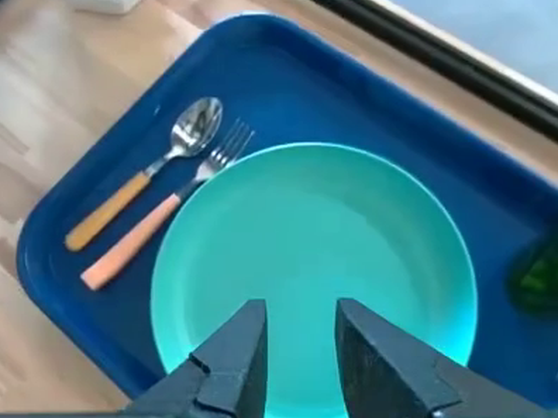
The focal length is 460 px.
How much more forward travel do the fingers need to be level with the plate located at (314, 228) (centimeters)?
28.2 cm
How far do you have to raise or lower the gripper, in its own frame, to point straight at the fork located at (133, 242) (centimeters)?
Down 9.2 cm
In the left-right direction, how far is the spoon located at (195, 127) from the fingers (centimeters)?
Left 7.5 cm
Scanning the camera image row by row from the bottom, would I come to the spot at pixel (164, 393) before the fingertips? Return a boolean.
True
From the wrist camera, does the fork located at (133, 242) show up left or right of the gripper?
Left
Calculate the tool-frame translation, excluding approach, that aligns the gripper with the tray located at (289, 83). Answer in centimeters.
Right 1.6 cm, up 4.1 cm
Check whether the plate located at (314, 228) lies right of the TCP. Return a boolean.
True
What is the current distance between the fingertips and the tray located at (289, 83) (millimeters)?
381 mm
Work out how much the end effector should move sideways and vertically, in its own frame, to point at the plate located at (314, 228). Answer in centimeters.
Right 3.5 cm, down 7.6 cm
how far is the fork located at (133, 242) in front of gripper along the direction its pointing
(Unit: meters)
0.288 m
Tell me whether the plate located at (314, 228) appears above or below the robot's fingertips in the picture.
Above
